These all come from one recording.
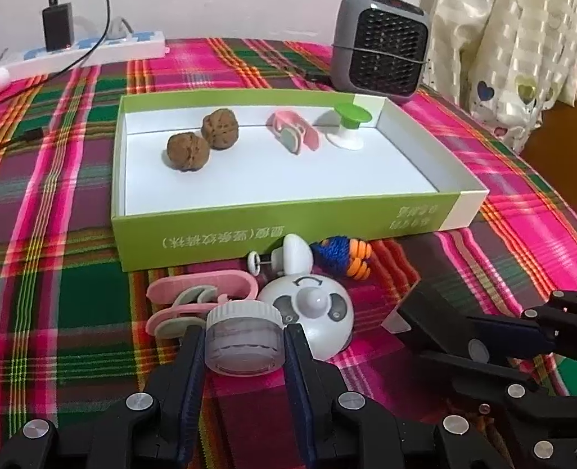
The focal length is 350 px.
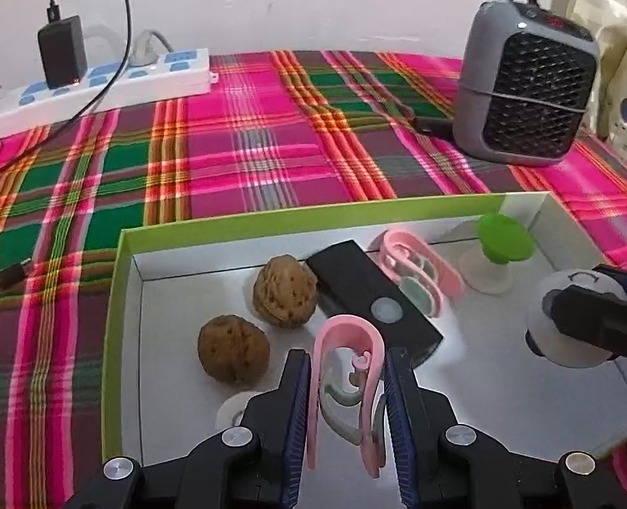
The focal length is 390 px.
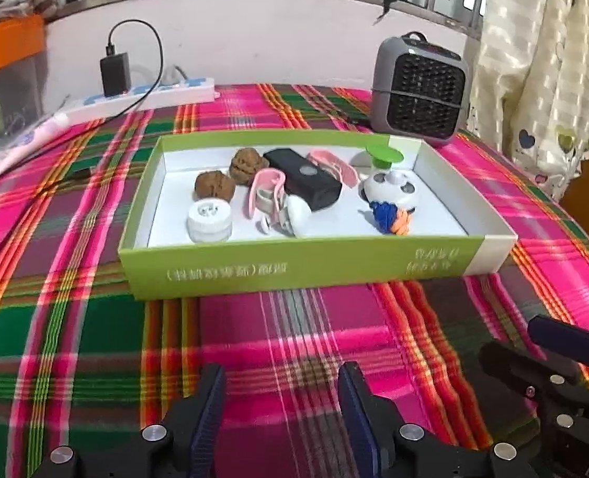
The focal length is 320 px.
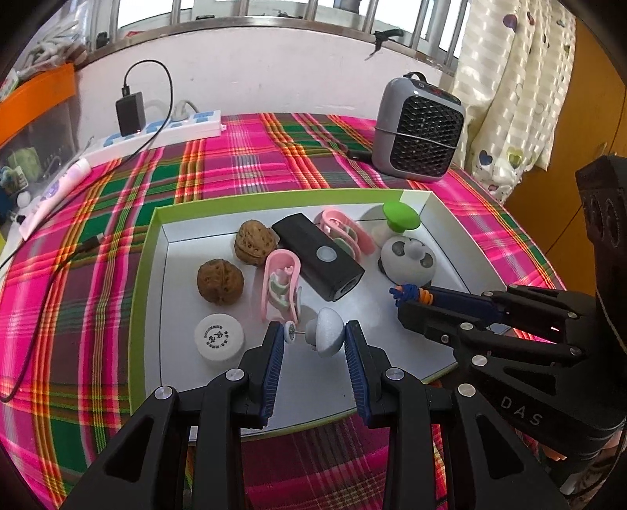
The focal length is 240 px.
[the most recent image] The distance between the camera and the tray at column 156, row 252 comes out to 136 mm.
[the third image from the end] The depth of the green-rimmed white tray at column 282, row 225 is 181 mm.
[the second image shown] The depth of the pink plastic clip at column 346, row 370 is 119 mm.
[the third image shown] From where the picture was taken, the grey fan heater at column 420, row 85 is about 319 mm away.
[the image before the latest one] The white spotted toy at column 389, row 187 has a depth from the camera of 235 mm.
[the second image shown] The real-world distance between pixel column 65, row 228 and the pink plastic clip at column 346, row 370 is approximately 193 mm.
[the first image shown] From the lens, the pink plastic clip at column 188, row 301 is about 144 mm away.
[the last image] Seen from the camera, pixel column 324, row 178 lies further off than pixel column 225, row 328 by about 141 mm.
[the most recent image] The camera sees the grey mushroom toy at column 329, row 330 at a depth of 106 mm.
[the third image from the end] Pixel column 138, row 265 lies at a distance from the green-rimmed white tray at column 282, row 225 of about 72 mm.
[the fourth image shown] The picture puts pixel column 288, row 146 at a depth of 288 mm.
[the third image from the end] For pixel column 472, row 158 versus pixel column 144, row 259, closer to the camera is pixel column 144, row 259.
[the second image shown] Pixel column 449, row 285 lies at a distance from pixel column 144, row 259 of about 147 mm.
